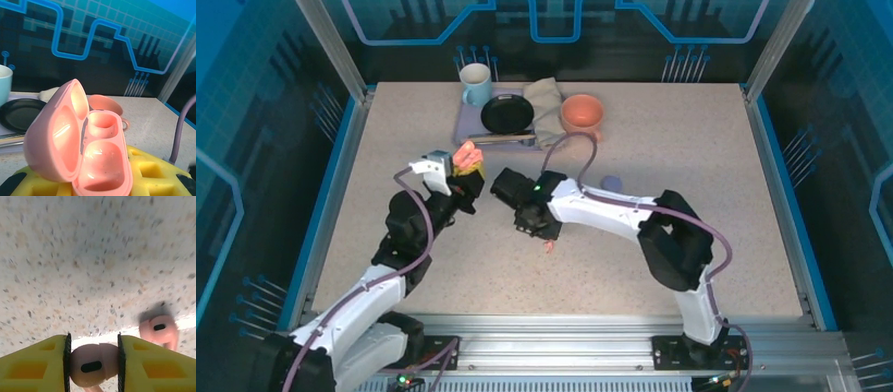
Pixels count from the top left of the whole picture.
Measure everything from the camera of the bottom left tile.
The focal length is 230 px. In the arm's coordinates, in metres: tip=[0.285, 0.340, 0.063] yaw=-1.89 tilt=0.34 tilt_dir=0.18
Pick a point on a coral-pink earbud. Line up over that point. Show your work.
Coral-pink earbud: at (91, 365)
Going straight down, the gripper lands at: (94, 348)
Gap right in the image ≈ 0.002 m
Gap up in the image ≈ 0.002 m
Image right, in the arm's axes = (cos(yaw), sin(yaw)) = (cos(-1.89), sin(-1.89)) = (-0.314, -0.949)
Image up, in the arm's axes = (-sin(yaw), cos(yaw)) = (0.949, -0.314)
Move = gap right × image right + gap up × image up = 0.002 × (-0.314, -0.949) + 0.002 × (0.949, -0.314) = (0.001, -0.003) m
Goal = tip + move = (0.285, 0.340) + (0.001, -0.003) = (0.286, 0.337) m
Length of the move = √(0.001² + (-0.003)²) = 0.003 m
Lined up to begin with (within 0.02 m)? 0.003 < 0.02, so yes
